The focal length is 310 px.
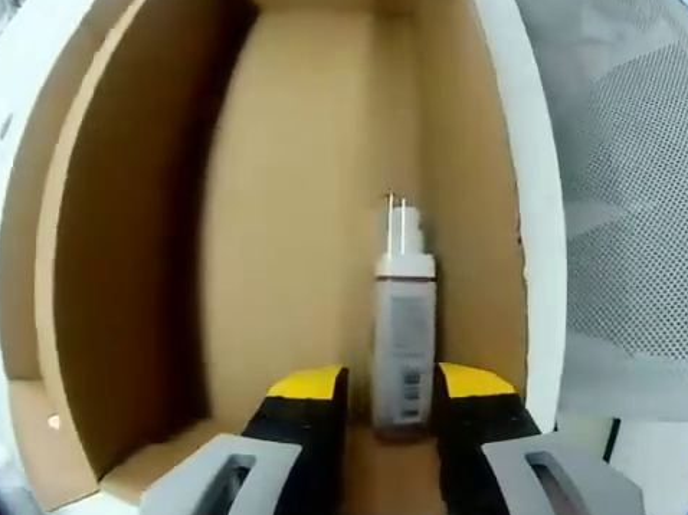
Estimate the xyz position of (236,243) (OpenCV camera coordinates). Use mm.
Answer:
(-57, -6, 155)

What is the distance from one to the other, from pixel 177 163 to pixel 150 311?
7.9cm

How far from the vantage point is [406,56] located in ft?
0.563

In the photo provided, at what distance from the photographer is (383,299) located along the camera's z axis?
13.2 cm

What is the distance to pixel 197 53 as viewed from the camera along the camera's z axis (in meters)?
0.138

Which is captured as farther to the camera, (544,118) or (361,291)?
(544,118)

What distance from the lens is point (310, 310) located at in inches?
6.07

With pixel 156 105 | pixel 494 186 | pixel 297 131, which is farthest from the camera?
pixel 297 131

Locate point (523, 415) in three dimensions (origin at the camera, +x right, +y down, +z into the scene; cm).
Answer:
(4.4, 4.3, 6.2)

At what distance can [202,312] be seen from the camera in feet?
0.494

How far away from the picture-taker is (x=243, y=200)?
0.158 m

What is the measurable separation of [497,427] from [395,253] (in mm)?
90

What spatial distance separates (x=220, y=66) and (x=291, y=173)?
0.100m

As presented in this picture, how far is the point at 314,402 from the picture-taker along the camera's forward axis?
0.269 ft

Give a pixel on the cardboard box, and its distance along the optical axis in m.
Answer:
(295, 150), 0.164 m

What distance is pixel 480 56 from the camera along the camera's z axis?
0.090 m

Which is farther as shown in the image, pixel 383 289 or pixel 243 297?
pixel 243 297

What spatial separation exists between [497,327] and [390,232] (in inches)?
2.63
